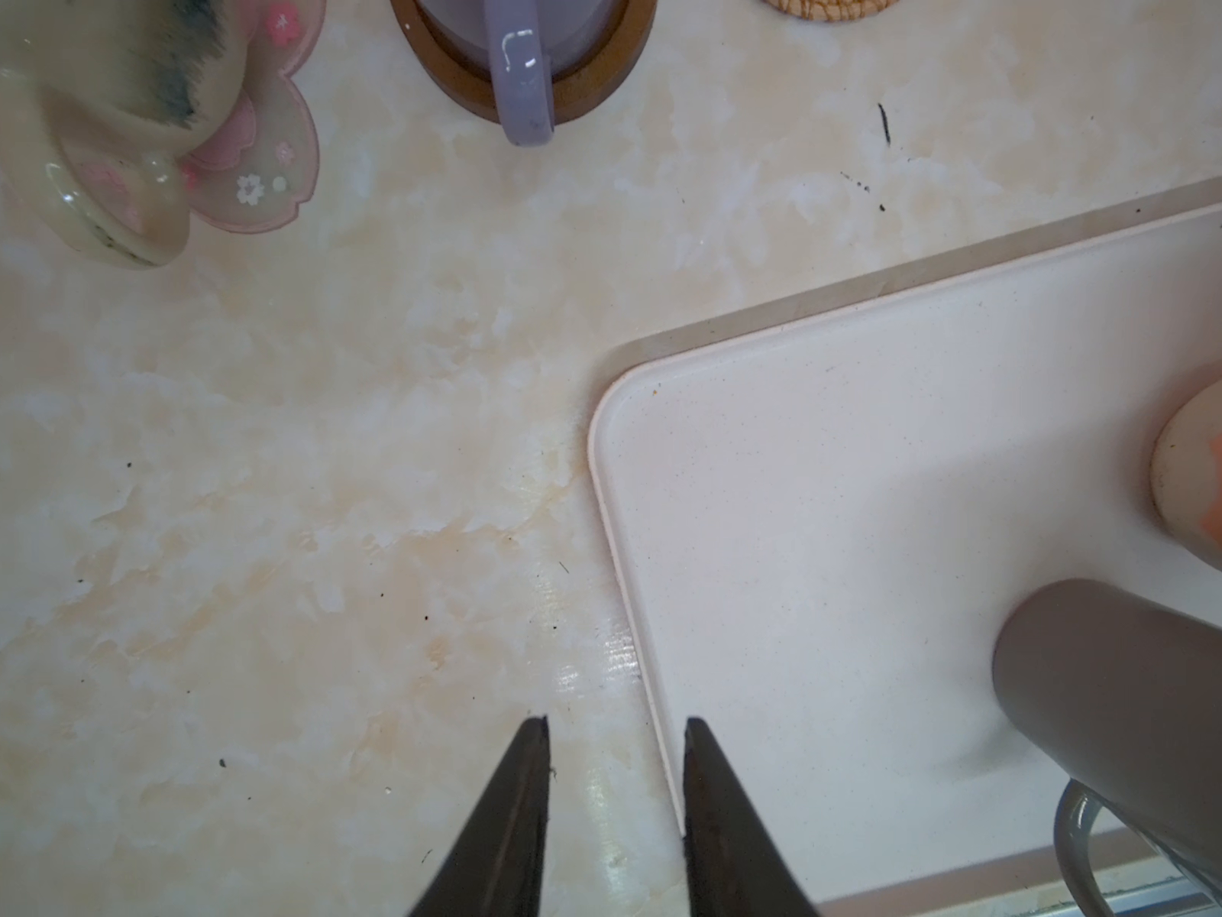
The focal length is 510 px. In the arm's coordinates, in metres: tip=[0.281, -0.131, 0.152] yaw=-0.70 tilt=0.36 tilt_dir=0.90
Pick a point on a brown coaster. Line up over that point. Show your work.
Brown coaster: at (463, 86)
Going straight down, the gripper lands at: (611, 540)
Offset right in the image ≈ -0.058 m
Offset up in the image ≈ 0.175 m
Image right, in the arm's axes = (cos(yaw), sin(yaw)) = (cos(-0.70), sin(-0.70)) = (0.765, -0.644)
Image up, in the arm's axes = (-sin(yaw), cos(yaw)) = (0.644, 0.765)
Move = offset right * image right + offset up * image up = -0.058 * (0.765, -0.644) + 0.175 * (0.644, 0.765) = (0.068, 0.171) m
Goal = tip + move = (0.281, -0.131) + (0.068, 0.171) = (0.349, 0.040) m
Length of the move = sqrt(0.068^2 + 0.171^2) = 0.184 m
Lined up before moving (within 0.02 m)? 0.184 >= 0.02, so no
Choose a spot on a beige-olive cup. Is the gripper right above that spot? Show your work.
Beige-olive cup: at (92, 96)
Going straight down, the gripper lands at: (611, 540)
Offset right in the image ≈ -0.155 m
Offset up in the image ≈ 0.143 m
Image right, in the arm's axes = (cos(yaw), sin(yaw)) = (cos(-0.70), sin(-0.70)) = (0.765, -0.644)
Image up, in the arm's axes = (-sin(yaw), cos(yaw)) = (0.644, 0.765)
Move = offset right * image right + offset up * image up = -0.155 * (0.765, -0.644) + 0.143 * (0.644, 0.765) = (-0.026, 0.209) m
Goal = tip + move = (0.281, -0.131) + (-0.026, 0.209) = (0.255, 0.078) m
Length of the move = sqrt((-0.026)^2 + 0.209^2) = 0.211 m
Lined up (within 0.02 m)? 0.211 >= 0.02, so no
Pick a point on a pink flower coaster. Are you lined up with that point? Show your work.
Pink flower coaster: at (265, 159)
Going straight down, the gripper lands at: (611, 540)
Offset right in the image ≈ -0.146 m
Offset up in the image ≈ 0.153 m
Image right, in the arm's axes = (cos(yaw), sin(yaw)) = (cos(-0.70), sin(-0.70)) = (0.765, -0.644)
Image up, in the arm's axes = (-sin(yaw), cos(yaw)) = (0.644, 0.765)
Move = offset right * image right + offset up * image up = -0.146 * (0.765, -0.644) + 0.153 * (0.644, 0.765) = (-0.013, 0.211) m
Goal = tip + move = (0.281, -0.131) + (-0.013, 0.211) = (0.268, 0.080) m
Length of the move = sqrt((-0.013)^2 + 0.211^2) = 0.211 m
Lined up (within 0.02 m)? 0.211 >= 0.02, so no
